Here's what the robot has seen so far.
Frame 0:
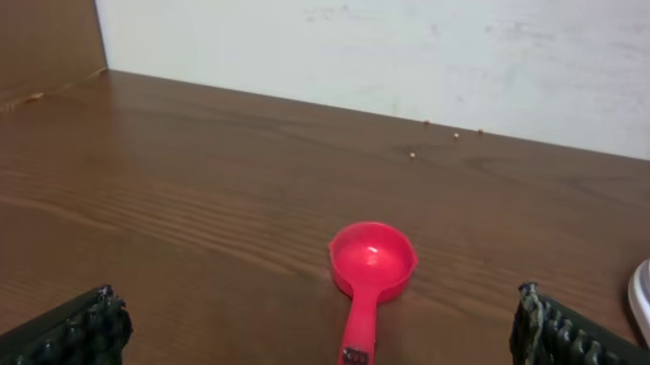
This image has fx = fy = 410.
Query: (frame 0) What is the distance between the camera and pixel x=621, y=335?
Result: It's roughly 306 millimetres from the lens.
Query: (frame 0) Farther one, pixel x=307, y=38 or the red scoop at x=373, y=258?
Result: Pixel x=307, y=38 sits farther back.
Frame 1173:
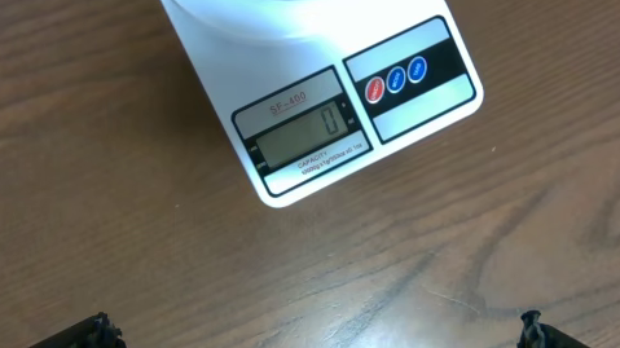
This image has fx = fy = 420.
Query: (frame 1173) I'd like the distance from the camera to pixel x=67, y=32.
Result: Roughly 271 millimetres from the viewpoint.
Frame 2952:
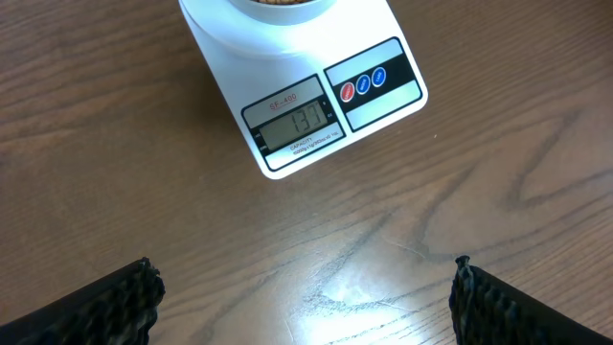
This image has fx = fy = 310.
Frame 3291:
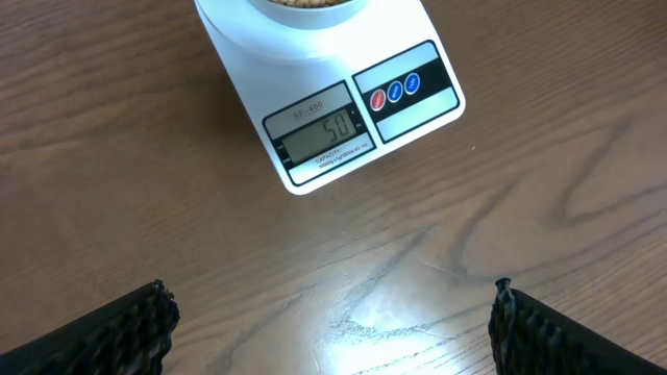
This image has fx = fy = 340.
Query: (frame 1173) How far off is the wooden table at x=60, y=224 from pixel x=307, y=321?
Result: Around 162 millimetres.
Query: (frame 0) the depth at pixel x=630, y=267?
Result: Maybe 368 millimetres.
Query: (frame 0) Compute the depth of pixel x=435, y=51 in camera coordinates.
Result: Roughly 553 millimetres from the viewpoint.
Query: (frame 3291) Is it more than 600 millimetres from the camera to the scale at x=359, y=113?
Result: No
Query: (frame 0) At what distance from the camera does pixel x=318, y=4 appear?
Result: About 560 millimetres from the camera.
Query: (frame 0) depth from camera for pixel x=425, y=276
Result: 342 millimetres from the camera.
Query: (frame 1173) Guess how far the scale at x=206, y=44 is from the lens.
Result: It's roughly 247 millimetres from the lens.
